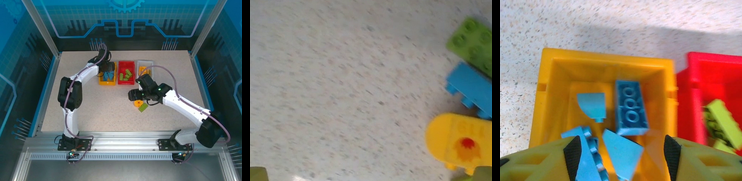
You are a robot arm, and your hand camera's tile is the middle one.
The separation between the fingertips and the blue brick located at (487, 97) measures 15 centimetres.
